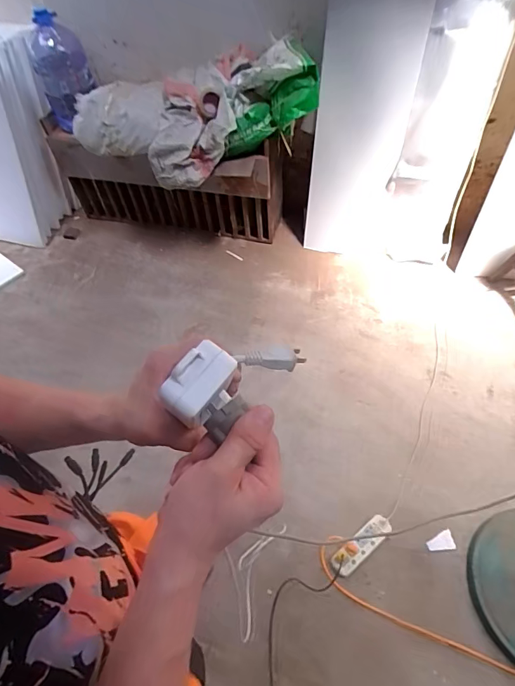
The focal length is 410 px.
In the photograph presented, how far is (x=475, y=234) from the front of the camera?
1.86m

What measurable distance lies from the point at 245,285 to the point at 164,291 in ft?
1.25

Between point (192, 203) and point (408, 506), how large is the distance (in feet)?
5.30

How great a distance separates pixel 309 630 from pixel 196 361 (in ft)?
3.86

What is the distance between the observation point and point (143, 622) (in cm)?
26.1

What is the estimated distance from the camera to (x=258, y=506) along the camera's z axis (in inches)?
11.02

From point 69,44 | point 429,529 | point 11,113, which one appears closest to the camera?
point 429,529

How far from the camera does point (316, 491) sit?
1.36 metres

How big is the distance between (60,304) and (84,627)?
71.34 inches

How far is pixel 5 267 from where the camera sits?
1.98 m

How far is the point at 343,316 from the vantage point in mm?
1782

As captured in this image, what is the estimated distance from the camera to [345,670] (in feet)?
3.57

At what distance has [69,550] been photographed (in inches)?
12.36

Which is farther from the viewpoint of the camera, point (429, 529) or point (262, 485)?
point (429, 529)

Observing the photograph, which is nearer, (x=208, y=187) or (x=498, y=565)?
(x=498, y=565)

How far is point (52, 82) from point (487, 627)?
2.40 m

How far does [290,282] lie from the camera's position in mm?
1880

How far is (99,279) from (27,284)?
0.34 m

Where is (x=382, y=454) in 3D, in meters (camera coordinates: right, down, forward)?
(0.436, 0.390, 1.420)

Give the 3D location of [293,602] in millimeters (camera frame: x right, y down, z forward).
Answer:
(105, 750, 1178)

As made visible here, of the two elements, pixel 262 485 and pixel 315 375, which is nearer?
pixel 262 485

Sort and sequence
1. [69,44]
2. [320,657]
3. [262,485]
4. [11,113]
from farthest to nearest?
1. [11,113]
2. [69,44]
3. [320,657]
4. [262,485]

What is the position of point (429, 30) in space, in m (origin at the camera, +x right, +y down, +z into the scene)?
(0.587, -1.069, 1.396)
